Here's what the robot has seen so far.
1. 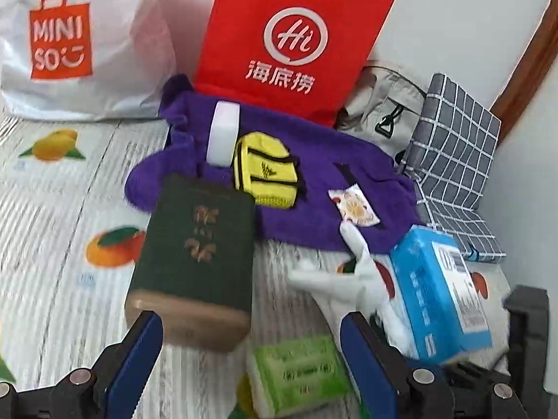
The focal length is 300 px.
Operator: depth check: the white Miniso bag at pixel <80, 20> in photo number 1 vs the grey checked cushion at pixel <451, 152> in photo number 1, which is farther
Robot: The grey checked cushion.
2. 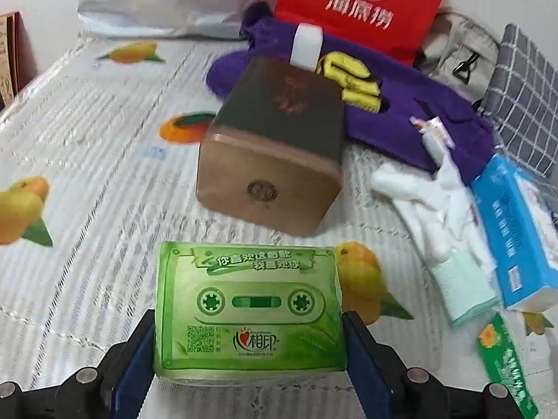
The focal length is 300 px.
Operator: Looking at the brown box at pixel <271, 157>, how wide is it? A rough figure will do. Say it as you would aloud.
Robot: Seventy-four millimetres.
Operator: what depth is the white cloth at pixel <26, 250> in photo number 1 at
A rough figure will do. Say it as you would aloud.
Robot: Two hundred thirteen millimetres.
